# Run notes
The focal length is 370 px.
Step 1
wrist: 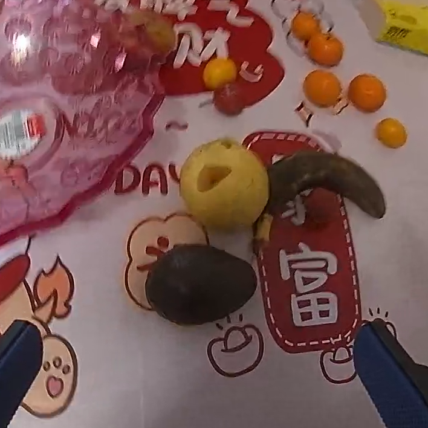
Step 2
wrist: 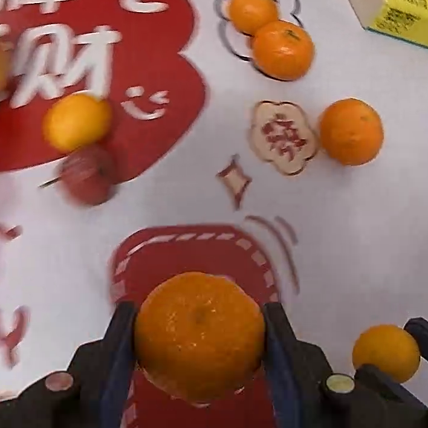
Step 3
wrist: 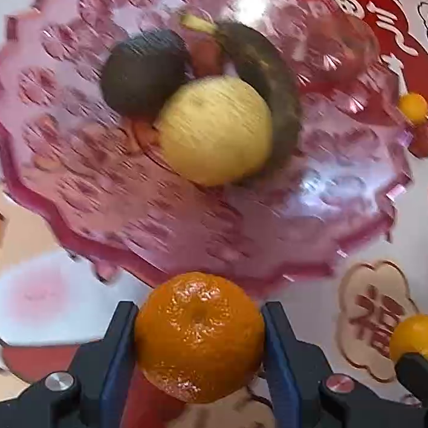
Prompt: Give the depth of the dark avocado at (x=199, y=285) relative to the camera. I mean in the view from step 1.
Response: 24.5 cm

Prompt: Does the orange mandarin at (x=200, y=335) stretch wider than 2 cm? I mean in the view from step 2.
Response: yes

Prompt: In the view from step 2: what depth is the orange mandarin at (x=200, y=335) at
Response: 9.8 cm

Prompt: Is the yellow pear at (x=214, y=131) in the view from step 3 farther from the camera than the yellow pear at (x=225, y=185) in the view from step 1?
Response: no

